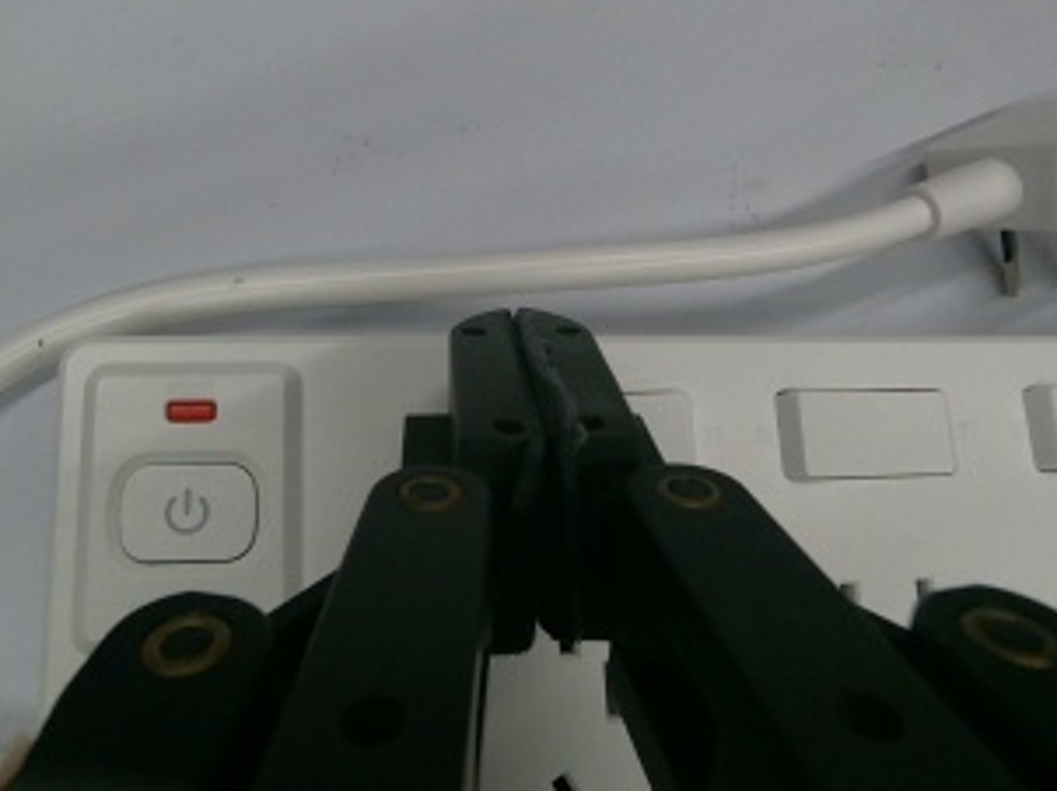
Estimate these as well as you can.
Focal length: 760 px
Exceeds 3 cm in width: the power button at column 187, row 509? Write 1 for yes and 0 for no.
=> 0
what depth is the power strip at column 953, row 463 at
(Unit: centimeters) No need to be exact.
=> Around 12 cm
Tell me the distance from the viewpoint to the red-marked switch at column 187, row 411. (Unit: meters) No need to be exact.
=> Around 0.10 m
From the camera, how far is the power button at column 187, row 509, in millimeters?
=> Around 101 mm
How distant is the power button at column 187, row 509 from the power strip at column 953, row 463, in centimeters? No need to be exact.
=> Around 12 cm
